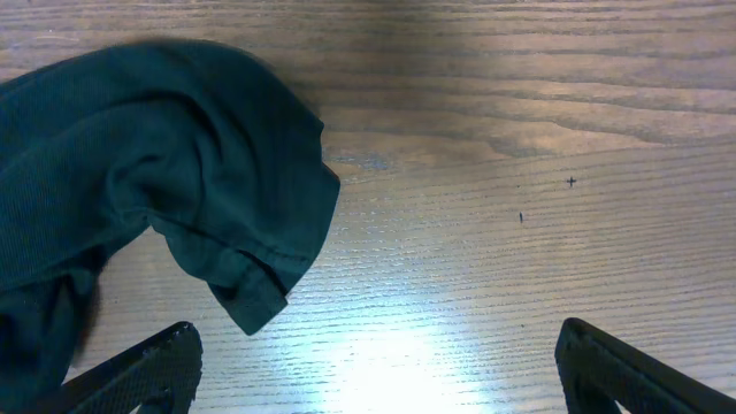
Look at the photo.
Measured at the fingertips, my distance to the garment at 159,137 is 0.151 m.
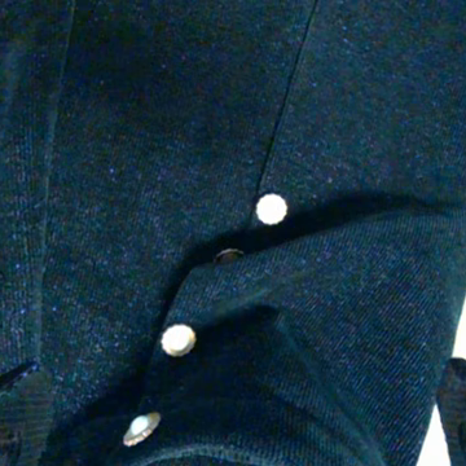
Measured at the fingertips, my distance to the black garment at 61,140 is 0.257 m.
